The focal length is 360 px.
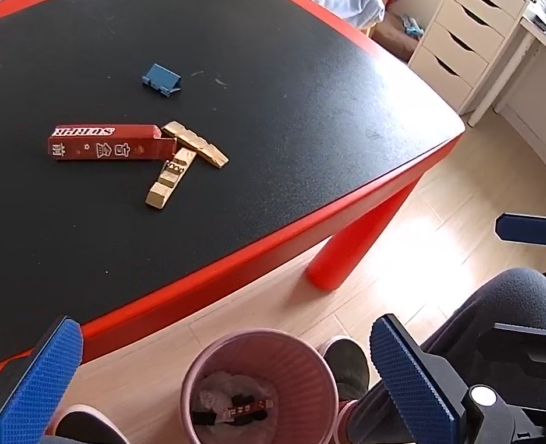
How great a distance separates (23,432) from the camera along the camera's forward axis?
59 millimetres

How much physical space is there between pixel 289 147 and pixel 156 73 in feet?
0.446

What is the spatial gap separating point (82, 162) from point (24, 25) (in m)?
0.268

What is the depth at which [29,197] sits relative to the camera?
0.654ft

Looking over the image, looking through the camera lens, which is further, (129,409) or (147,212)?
(129,409)

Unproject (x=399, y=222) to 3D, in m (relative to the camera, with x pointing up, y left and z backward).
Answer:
(-0.001, -0.354, -0.958)

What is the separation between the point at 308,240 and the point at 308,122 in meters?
0.115

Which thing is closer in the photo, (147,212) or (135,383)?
(147,212)

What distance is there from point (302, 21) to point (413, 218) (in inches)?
27.34

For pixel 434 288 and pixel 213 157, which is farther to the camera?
pixel 434 288

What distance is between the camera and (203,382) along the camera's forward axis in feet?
1.861

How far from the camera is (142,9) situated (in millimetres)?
379

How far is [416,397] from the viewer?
8.1cm

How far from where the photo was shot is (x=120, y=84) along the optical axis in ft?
0.930

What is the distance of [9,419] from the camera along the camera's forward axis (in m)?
0.055

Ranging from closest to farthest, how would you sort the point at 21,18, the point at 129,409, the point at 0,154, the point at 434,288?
1. the point at 0,154
2. the point at 21,18
3. the point at 129,409
4. the point at 434,288

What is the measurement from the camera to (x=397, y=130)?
1.165ft

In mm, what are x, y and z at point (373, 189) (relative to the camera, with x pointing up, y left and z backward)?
(27, -85, -293)

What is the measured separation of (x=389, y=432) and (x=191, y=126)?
416 mm

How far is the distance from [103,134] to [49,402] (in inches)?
7.83

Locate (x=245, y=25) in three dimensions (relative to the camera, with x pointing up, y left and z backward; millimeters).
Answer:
(247, 29, -404)

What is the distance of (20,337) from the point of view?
0.500 ft

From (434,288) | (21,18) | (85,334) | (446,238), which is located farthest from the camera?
(446,238)
